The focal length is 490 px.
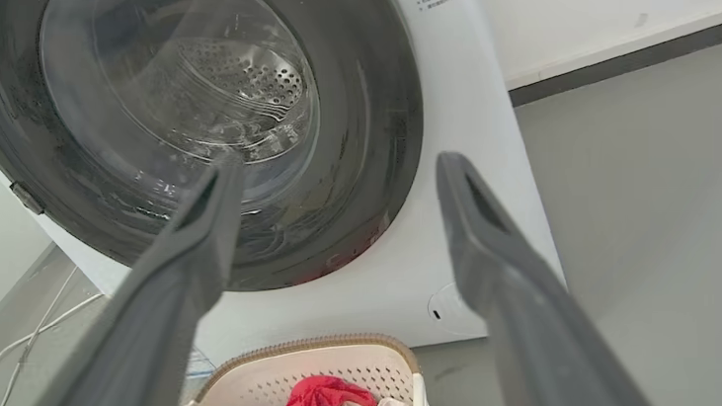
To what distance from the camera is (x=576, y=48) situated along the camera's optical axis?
1003mm

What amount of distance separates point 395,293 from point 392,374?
0.304ft

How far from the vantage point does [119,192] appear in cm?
56.5

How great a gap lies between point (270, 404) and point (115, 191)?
1.133 feet

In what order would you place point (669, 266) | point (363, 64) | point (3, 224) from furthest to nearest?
point (3, 224) > point (669, 266) > point (363, 64)

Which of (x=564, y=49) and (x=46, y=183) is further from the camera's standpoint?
(x=564, y=49)

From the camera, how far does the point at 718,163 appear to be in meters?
0.767

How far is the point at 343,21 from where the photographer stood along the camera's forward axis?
0.371m

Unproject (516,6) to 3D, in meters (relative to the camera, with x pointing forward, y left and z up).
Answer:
(0.958, -0.312, 0.397)

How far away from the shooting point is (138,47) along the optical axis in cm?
48.6

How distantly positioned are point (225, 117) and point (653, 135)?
0.739m

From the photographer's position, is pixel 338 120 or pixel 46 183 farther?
pixel 46 183

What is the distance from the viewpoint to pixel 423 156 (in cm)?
49.3

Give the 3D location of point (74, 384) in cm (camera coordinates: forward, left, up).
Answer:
(6.2, 3.6, -2.3)

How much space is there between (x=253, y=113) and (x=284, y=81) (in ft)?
0.196

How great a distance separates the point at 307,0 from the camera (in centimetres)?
37.0

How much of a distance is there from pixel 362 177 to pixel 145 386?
0.406 meters

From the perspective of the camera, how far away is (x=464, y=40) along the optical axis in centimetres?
41.1

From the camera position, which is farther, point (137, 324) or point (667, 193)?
point (667, 193)

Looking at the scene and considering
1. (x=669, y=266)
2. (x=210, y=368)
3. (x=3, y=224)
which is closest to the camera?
(x=669, y=266)

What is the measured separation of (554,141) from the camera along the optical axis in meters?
0.961

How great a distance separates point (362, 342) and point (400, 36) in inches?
14.69

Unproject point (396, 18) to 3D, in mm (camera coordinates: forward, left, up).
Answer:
(360, -27, 141)
